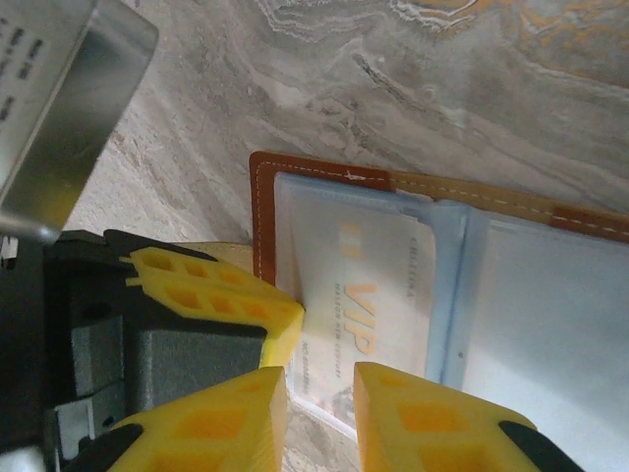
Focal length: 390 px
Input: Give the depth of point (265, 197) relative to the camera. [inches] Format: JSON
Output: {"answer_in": 5.7}
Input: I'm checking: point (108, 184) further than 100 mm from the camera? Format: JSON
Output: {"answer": true}
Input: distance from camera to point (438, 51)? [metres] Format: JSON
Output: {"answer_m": 0.098}
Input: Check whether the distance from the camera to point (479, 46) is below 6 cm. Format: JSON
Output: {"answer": false}
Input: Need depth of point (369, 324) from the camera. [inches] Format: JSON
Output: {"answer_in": 4.9}
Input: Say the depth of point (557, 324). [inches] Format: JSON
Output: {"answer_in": 3.7}
